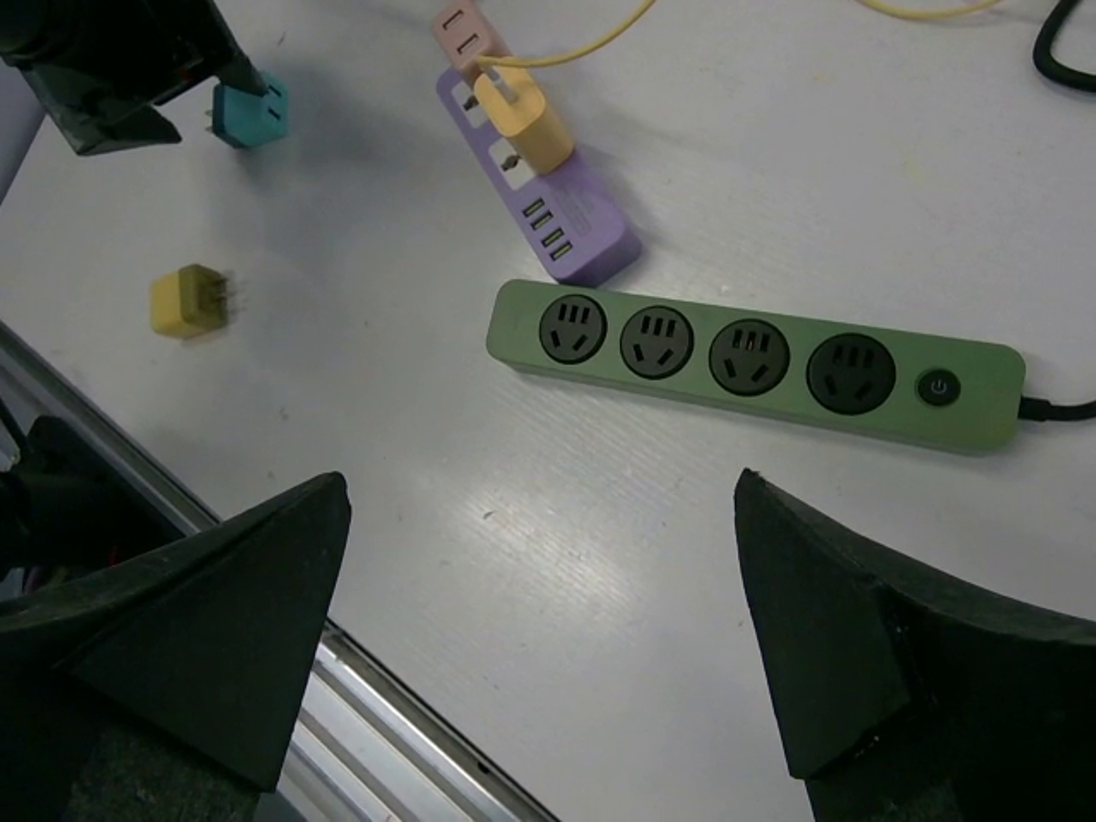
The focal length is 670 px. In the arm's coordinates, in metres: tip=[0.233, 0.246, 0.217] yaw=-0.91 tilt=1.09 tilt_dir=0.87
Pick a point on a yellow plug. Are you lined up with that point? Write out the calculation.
Yellow plug: pixel (523, 119)
Going straight down, the gripper lands at: (707, 509)
Error right in the picture ≈ -0.069 m
Error up in the picture ≈ 0.185 m
Picture right, in the arm's axes = (cos(yaw), sin(yaw)) = (cos(-0.91), sin(-0.91)) = (0.614, -0.790)
Picture up, in the arm's axes = (-sin(yaw), cos(yaw)) = (0.790, 0.614)
Move = error right × picture right + error up × picture up = -0.069 × (0.614, -0.790) + 0.185 × (0.790, 0.614) = (0.104, 0.168) m
Goal = tip + move = (0.233, 0.246) + (0.104, 0.168) = (0.337, 0.414) m
Distance to move = √(0.104² + 0.168²) = 0.198 m
Lined up (within 0.02 m)? 0.198 ≥ 0.02, so no
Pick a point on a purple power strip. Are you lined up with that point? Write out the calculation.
Purple power strip: pixel (579, 235)
Going straight down, the gripper lands at: (707, 509)
Error right in the picture ≈ -0.055 m
Error up in the picture ≈ 0.141 m
Picture right, in the arm's axes = (cos(yaw), sin(yaw)) = (cos(-0.91), sin(-0.91)) = (0.614, -0.790)
Picture up, in the arm's axes = (-sin(yaw), cos(yaw)) = (0.790, 0.614)
Move = error right × picture right + error up × picture up = -0.055 × (0.614, -0.790) + 0.141 × (0.790, 0.614) = (0.078, 0.130) m
Goal = tip + move = (0.233, 0.246) + (0.078, 0.130) = (0.311, 0.376) m
Distance to move = √(0.078² + 0.130²) = 0.152 m
Lined up (within 0.02 m)? 0.152 ≥ 0.02, so no
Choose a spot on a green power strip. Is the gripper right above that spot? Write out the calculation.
Green power strip: pixel (934, 393)
Going straight down, the gripper lands at: (707, 509)
Error right in the picture ≈ 0.103 m
Error up in the picture ≈ 0.048 m
Picture right, in the arm's axes = (cos(yaw), sin(yaw)) = (cos(-0.91), sin(-0.91)) = (0.614, -0.790)
Picture up, in the arm's axes = (-sin(yaw), cos(yaw)) = (0.790, 0.614)
Move = error right × picture right + error up × picture up = 0.103 × (0.614, -0.790) + 0.048 × (0.790, 0.614) = (0.101, -0.052) m
Goal = tip + move = (0.233, 0.246) + (0.101, -0.052) = (0.334, 0.194) m
Distance to move = √(0.101² + (-0.052)²) = 0.114 m
Lined up (within 0.02 m)? 0.114 ≥ 0.02, so no
